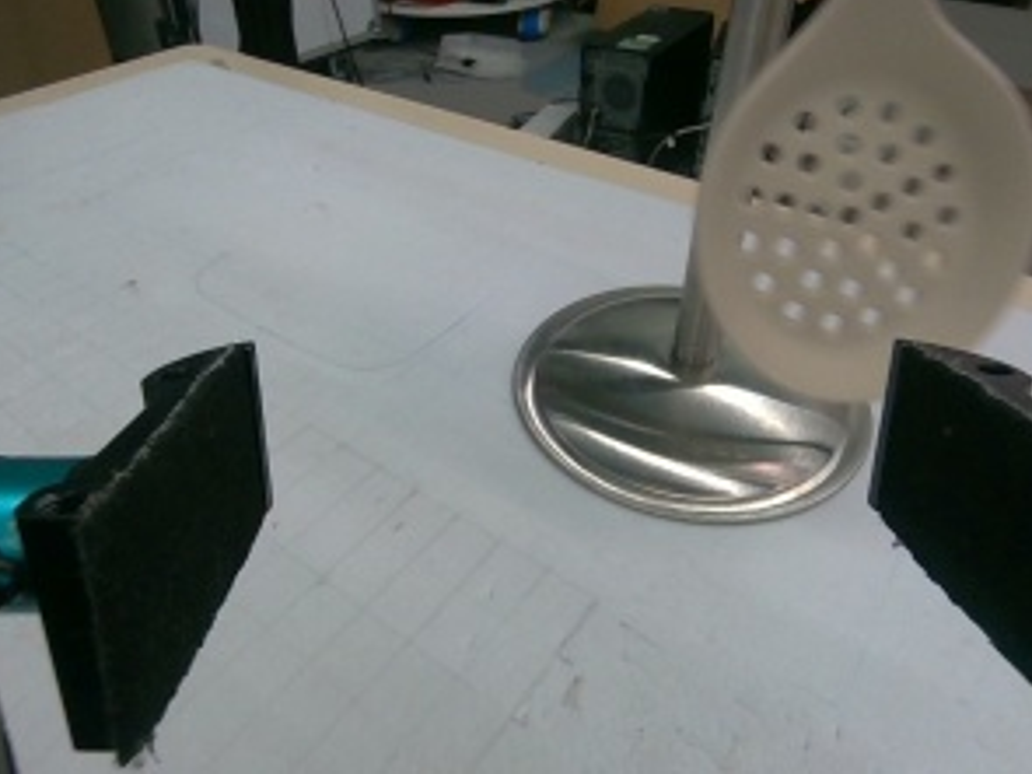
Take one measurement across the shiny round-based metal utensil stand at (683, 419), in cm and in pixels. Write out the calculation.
Physical size ≈ 13.7 cm
Edge pixels: (538, 330), (815, 500)
Size in the image = √((815 − 538)² + (500 − 330)²) = 325 px
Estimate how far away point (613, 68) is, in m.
1.626
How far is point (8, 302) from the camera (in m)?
0.382
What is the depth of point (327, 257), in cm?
41.0
